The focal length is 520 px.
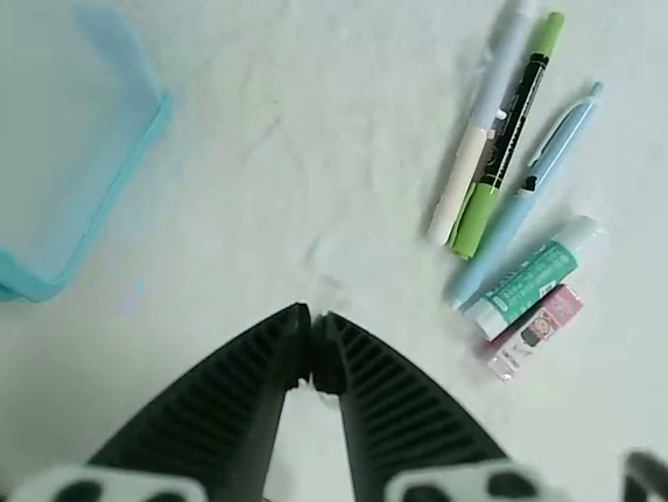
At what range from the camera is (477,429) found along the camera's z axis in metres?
0.092

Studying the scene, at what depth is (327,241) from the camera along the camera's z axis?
270mm

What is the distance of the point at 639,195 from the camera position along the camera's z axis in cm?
27.4

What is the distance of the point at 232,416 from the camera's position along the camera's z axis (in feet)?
0.314

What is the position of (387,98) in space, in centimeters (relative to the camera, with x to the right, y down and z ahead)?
(2.8, -7.9, 27.1)

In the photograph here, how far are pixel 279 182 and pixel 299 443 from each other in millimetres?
134

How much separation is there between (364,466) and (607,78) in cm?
26.5

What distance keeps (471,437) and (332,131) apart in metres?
0.205

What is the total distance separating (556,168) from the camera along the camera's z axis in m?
0.270

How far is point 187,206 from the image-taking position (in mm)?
269

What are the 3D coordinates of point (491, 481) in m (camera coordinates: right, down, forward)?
(0.023, 0.034, 0.077)

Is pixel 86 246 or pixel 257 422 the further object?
pixel 86 246

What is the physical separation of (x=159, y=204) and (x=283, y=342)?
175 mm

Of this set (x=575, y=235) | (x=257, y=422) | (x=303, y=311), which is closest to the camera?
(x=257, y=422)

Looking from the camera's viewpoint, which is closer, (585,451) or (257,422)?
(257,422)

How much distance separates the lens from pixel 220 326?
0.270 m

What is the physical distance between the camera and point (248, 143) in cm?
27.0

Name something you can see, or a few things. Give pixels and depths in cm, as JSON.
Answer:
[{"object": "white table", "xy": [308, 112], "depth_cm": 27.0}, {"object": "green-and-white tube", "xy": [531, 278], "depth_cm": 25.5}, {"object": "small pink eraser", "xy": [536, 326], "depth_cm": 25.7}]
